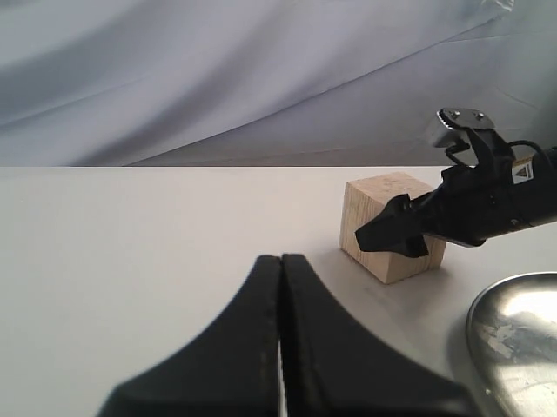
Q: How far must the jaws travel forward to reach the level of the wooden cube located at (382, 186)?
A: 30.7 cm
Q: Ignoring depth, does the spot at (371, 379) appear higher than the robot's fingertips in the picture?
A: no
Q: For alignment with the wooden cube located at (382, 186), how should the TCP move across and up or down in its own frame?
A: 10.5 cm to the right; 7.8 cm down
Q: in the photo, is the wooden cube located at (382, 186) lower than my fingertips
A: no
